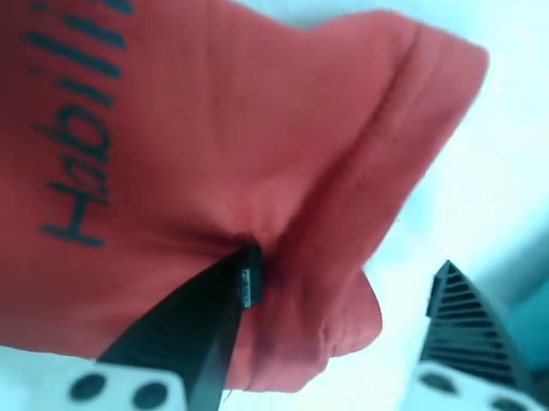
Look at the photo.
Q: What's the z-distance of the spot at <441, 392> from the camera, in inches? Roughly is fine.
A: around 3 in
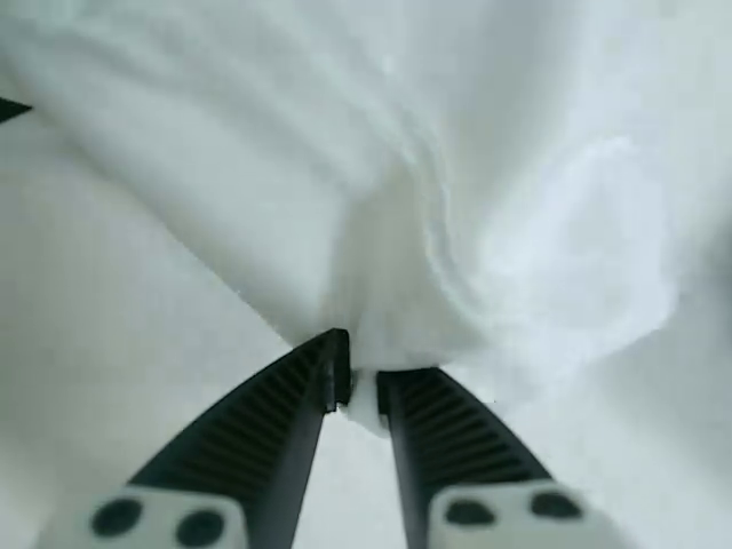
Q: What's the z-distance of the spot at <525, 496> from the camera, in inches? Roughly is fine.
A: around 3 in
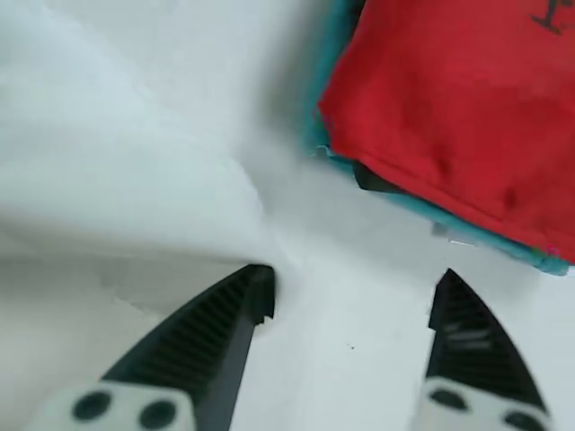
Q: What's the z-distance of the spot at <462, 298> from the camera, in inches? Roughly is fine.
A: around 4 in
